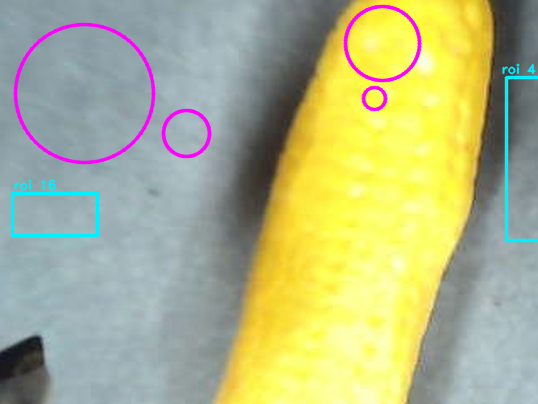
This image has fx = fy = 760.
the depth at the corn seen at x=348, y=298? 138 mm
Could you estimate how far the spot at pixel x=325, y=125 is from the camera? 140 mm
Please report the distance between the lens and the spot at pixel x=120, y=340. 184 mm
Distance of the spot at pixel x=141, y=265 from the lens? 180 mm
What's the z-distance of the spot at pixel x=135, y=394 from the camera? 186 mm
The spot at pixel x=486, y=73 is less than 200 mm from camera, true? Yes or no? yes
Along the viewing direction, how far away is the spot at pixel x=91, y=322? 185 mm
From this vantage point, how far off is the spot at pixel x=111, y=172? 177 mm
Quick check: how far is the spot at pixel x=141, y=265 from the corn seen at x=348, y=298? 61 mm
